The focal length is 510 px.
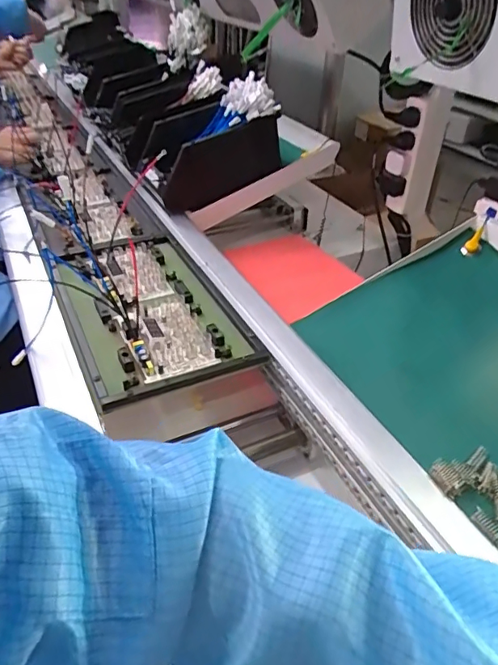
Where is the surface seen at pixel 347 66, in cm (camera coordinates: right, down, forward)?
(47.5, -128.3, 244.1)

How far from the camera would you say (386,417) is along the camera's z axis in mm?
651

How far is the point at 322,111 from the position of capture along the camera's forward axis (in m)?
2.520

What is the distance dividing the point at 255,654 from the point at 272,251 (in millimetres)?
809

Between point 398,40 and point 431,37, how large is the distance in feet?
0.183

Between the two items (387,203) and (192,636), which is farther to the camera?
(387,203)

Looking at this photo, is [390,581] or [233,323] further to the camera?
[233,323]

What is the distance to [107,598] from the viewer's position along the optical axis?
0.215 m

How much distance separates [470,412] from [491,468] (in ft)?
0.557

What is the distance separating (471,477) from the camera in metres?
0.439

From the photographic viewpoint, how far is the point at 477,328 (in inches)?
24.42

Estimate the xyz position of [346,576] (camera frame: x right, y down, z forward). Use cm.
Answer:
(3.9, 9.8, 20.2)

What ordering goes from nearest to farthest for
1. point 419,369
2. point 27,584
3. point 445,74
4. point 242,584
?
point 27,584 < point 242,584 < point 445,74 < point 419,369

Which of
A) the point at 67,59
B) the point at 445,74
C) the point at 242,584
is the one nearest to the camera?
the point at 242,584

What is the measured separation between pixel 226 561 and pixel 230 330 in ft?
1.360

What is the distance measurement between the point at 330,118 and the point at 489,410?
2.300m

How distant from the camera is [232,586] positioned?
20.8 centimetres

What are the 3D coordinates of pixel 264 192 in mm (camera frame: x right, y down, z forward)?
(30, -261, 946)

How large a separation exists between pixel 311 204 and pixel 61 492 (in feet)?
3.086

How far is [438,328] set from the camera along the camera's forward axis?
0.636 meters

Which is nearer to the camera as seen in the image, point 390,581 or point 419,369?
point 390,581

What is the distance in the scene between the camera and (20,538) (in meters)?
0.191

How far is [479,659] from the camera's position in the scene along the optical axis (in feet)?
0.548
